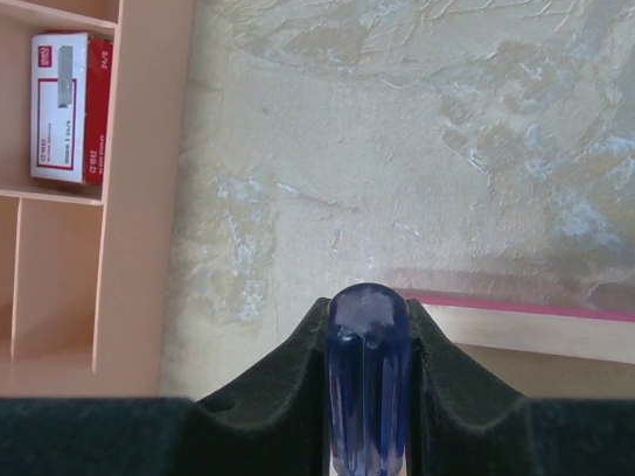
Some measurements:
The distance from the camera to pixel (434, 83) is 21 centimeters.
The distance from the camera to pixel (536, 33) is 19 centimeters.
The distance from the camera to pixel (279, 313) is 25 centimeters.
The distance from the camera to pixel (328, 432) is 12 centimeters.
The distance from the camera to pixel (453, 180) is 20 centimeters.
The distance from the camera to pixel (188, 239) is 28 centimeters.
